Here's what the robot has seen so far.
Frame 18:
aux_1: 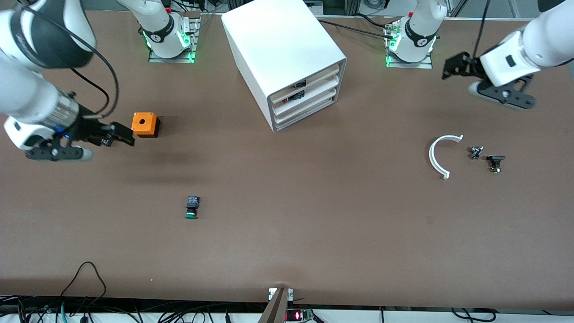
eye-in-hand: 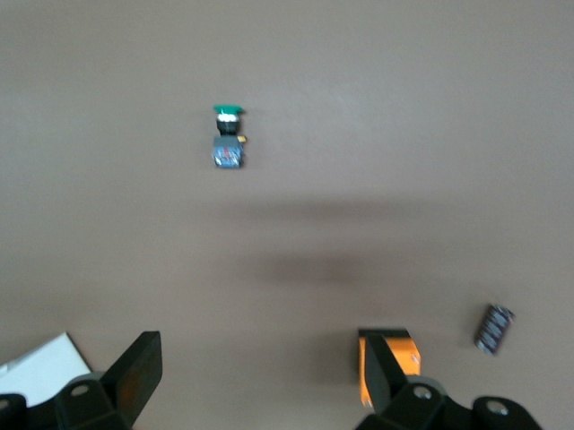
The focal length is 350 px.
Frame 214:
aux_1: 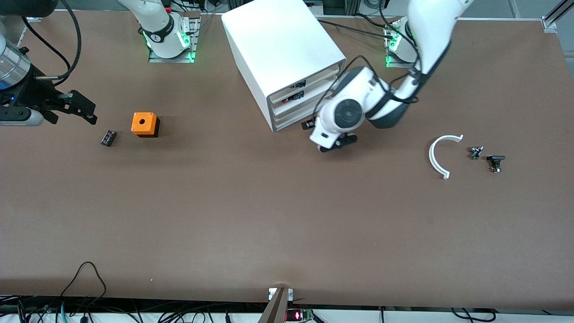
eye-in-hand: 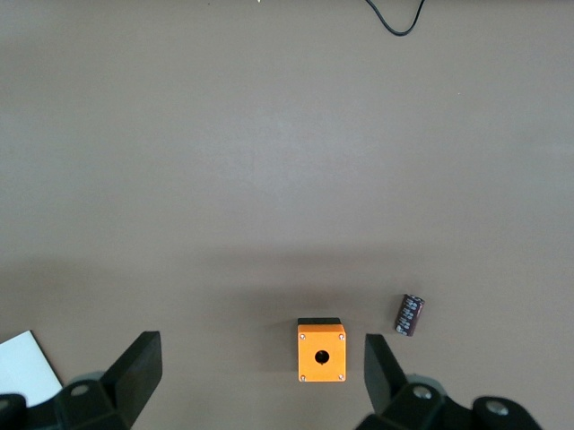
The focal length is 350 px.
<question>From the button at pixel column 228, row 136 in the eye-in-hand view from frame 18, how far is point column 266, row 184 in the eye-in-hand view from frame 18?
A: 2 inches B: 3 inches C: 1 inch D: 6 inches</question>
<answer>B</answer>
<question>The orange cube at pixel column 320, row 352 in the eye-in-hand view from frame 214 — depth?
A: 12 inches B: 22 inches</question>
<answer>B</answer>
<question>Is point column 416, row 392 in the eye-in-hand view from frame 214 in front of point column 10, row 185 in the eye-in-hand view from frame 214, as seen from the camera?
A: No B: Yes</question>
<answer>B</answer>
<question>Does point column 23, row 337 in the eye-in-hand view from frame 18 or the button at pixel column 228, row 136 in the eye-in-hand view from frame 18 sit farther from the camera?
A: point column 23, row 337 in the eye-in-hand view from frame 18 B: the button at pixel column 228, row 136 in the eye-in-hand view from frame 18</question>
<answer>A</answer>
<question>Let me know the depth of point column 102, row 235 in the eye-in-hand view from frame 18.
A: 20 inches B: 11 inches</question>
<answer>A</answer>
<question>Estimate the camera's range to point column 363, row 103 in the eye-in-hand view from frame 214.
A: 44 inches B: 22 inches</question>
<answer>B</answer>
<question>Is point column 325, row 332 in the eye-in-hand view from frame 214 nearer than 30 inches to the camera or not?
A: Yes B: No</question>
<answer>A</answer>
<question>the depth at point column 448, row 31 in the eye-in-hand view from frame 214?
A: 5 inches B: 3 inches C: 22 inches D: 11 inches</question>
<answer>C</answer>
